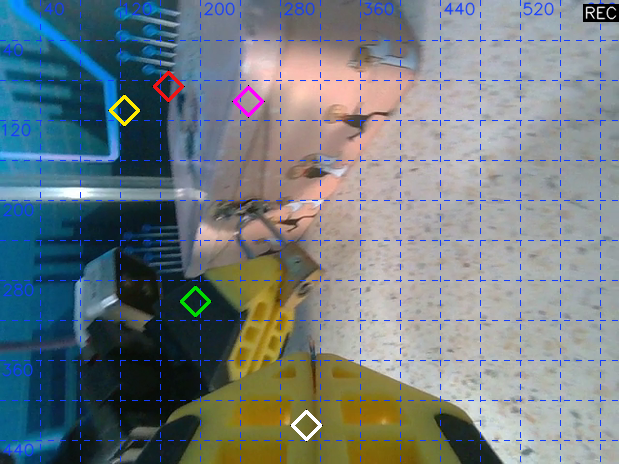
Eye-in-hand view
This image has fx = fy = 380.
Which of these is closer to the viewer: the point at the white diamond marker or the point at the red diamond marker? The point at the white diamond marker sits closer.
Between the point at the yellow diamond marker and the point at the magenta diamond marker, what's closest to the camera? The nearer one is the point at the magenta diamond marker.
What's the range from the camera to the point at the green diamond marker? It's roughly 19.1 centimeters from the lens.
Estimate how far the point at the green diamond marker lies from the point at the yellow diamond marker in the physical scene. Roughly 65.9 centimeters in a straight line.
